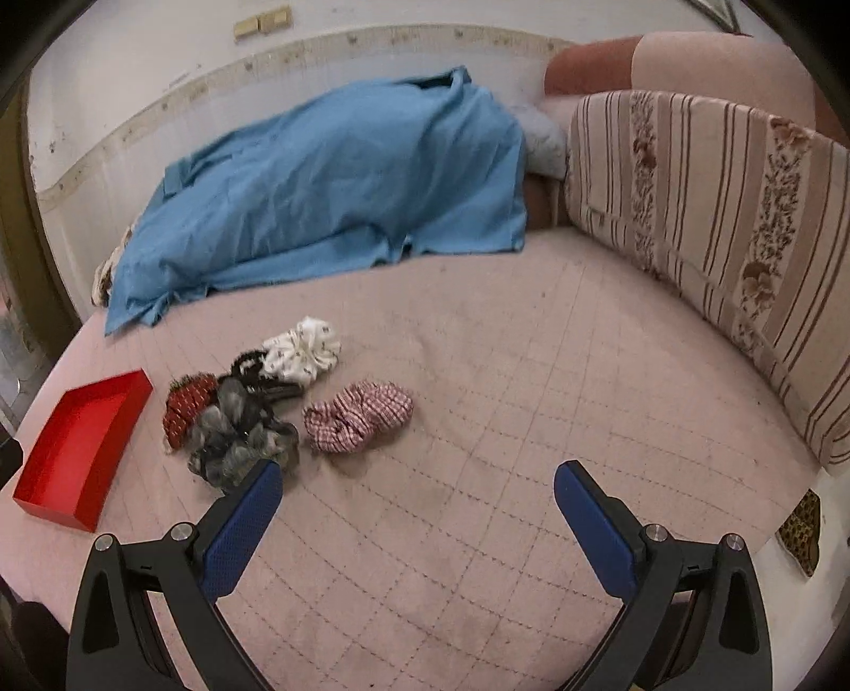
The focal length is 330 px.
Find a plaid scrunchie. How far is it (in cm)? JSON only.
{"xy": [340, 426], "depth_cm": 25.3}
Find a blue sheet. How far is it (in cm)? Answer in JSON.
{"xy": [373, 171], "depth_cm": 51.6}
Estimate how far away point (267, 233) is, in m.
0.544
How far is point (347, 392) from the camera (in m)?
0.280
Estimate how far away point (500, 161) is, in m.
0.543
